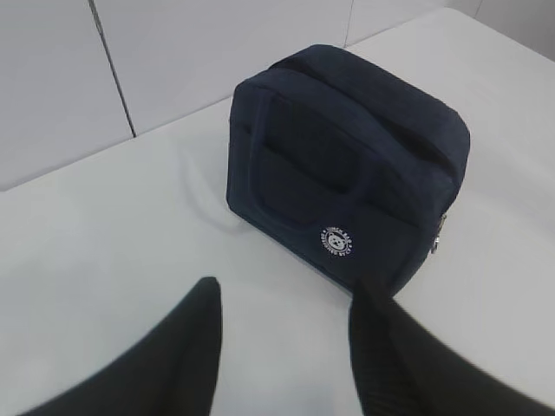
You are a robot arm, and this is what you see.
nearest pick (point (x=257, y=266), point (x=95, y=156)): Point (x=257, y=266)
estimated depth of point (x=463, y=157): 374mm
point (x=1, y=236) vs point (x=483, y=379) nearer camera: Point (x=483, y=379)
estimated depth of point (x=522, y=252): 506mm
depth at point (x=173, y=279): 471mm
point (x=483, y=379) to point (x=522, y=252) dist: 505mm
Euclidean point (x=257, y=266)–point (x=1, y=236): 301mm
